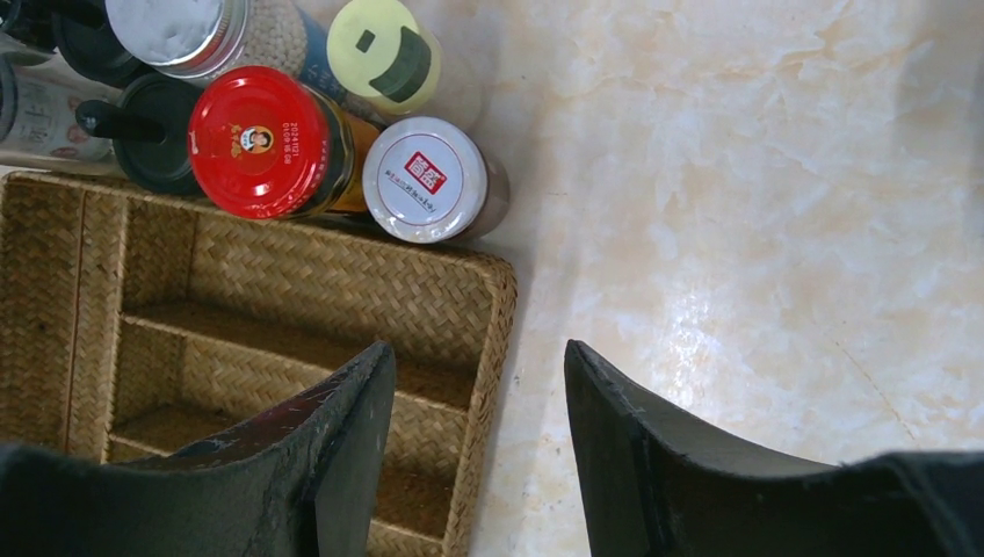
Operator: How far must the jaws travel forward to reach the level of the white-lidded jar at (435, 180)? Measure in mm. Format: JSON
Robot: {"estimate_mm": 114}
Operator: What's the horizontal offset of the red-lidded jar at (277, 147) from the tool tip in this view? Measure in mm. Format: JSON Use signs: + is right.
Robot: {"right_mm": -88}
Operator: Is the white-lidded jar at (435, 180) positioned to the left or right of the gripper in this frame? Format: JSON
Robot: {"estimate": "left"}
